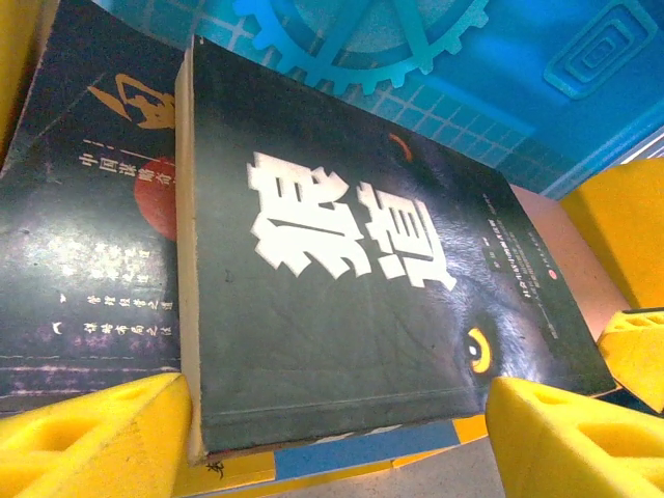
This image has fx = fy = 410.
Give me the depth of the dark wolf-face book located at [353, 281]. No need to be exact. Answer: around 14 cm
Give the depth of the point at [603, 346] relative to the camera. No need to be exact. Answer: around 21 cm
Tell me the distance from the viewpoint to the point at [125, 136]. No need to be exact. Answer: around 14 cm
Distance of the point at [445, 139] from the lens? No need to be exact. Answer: around 57 cm
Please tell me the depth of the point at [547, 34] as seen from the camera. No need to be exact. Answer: around 47 cm
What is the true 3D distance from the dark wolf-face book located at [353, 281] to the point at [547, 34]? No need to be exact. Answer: around 49 cm
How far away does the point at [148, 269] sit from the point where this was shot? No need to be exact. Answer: around 12 cm
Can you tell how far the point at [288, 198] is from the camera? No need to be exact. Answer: around 14 cm
